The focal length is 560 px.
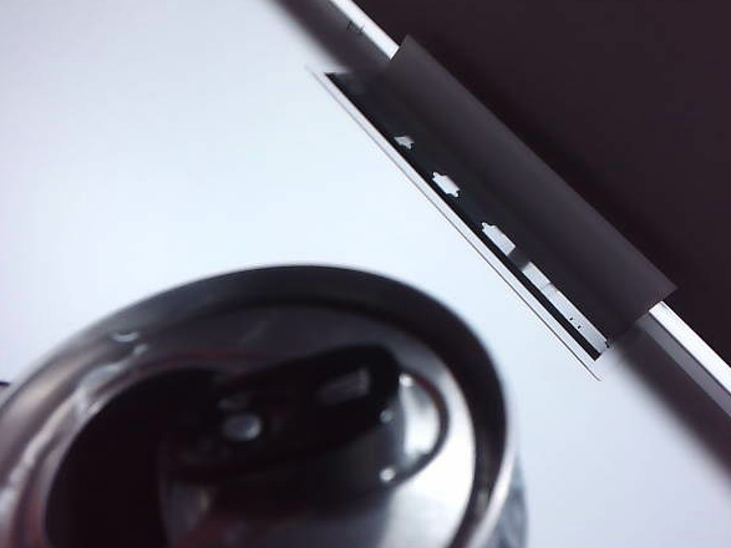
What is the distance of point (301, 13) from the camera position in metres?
0.642

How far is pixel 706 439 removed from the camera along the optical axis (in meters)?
0.445

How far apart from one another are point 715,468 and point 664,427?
0.047m

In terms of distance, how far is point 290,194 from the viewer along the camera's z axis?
1.342 feet

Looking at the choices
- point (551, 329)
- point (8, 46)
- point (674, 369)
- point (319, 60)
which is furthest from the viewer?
point (319, 60)

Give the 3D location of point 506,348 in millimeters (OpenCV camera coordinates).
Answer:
(101, 53, 404)

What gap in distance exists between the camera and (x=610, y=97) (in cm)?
49.1

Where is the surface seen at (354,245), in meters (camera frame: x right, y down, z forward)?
(-0.008, -0.020, 0.402)

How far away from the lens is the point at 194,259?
1.074 ft

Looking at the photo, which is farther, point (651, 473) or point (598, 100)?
point (598, 100)

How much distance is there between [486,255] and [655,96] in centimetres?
19.1

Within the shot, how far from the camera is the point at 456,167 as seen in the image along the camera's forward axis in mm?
552

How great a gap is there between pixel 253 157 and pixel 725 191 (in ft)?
1.220

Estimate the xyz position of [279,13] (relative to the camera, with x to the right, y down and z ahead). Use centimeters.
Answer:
(-9.3, -28.2, 61.5)

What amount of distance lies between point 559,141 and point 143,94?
0.363 metres

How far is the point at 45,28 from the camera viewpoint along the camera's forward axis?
0.409m

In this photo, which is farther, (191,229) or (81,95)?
(81,95)

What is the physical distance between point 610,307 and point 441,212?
0.175m

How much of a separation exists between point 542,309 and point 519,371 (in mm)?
83

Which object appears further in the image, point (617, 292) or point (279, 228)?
point (617, 292)

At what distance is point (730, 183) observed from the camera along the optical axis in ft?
1.464

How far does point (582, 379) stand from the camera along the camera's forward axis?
16.60 inches

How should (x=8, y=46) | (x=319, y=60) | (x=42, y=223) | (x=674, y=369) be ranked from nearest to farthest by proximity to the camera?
(x=42, y=223) < (x=8, y=46) < (x=674, y=369) < (x=319, y=60)
